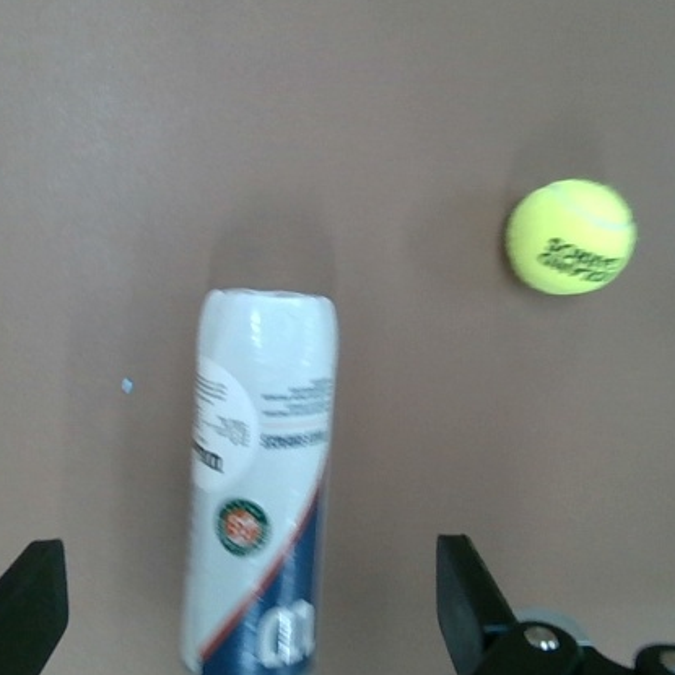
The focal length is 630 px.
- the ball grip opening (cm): 7.2
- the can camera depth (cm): 31.7
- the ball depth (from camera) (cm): 34.9
